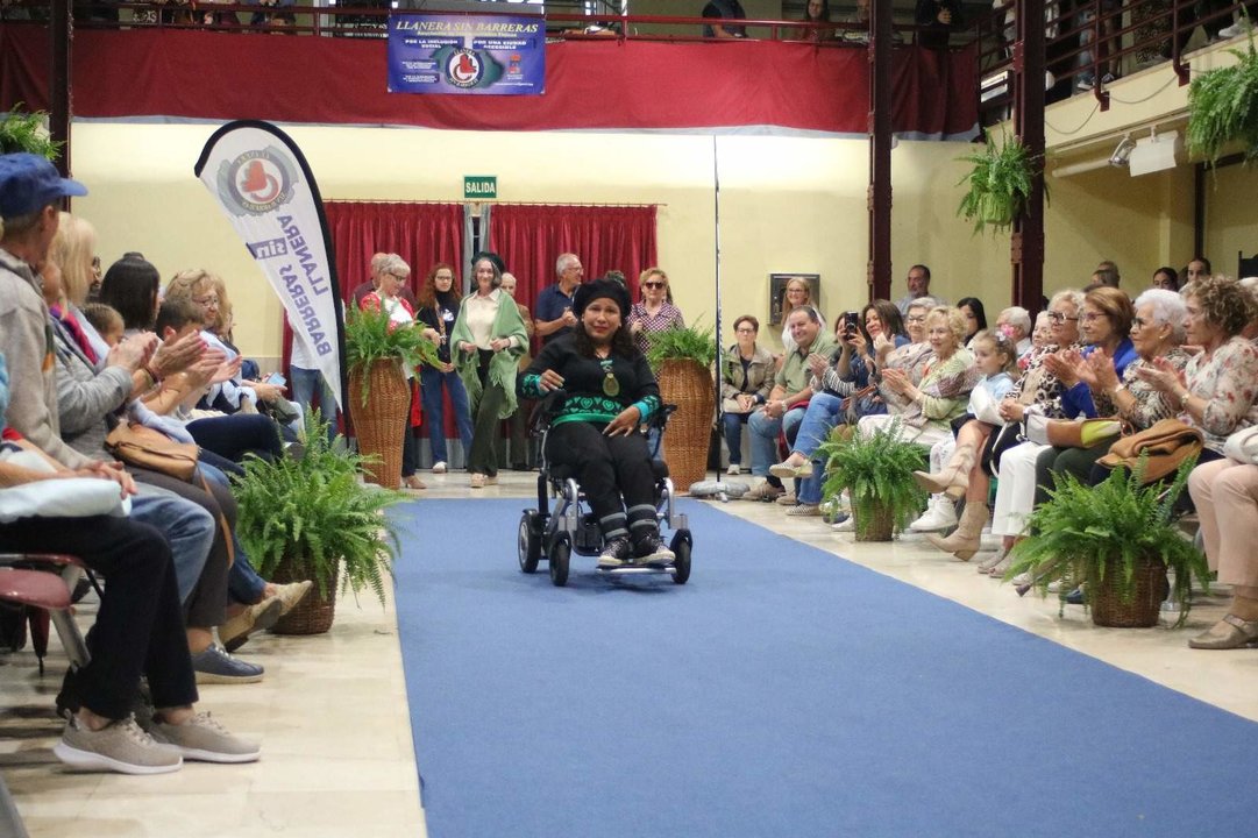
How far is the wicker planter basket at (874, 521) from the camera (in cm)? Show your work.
Endpoints: (854, 523), (894, 523)
Actual span ~ 19.2 cm
Span in the image = 894 - 854 = 40 px
Focal length ~ 1560 px
Depth = focal length * actual span / span in the image = 1560 * 19.2 / 40 = 748.8 cm
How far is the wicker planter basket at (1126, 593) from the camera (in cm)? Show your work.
Endpoints: (1086, 593), (1167, 593)
Actual span ~ 25.8 cm
Span in the image = 1167 - 1086 = 81 px
Depth = focal length * actual span / span in the image = 1560 * 25.8 / 81 = 496.9 cm
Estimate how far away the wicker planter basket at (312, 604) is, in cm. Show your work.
Endpoints: (304, 557), (304, 636)
Actual span ~ 24.3 cm
Span in the image = 636 - 557 = 79 px
Depth = focal length * actual span / span in the image = 1560 * 24.3 / 79 = 479.8 cm
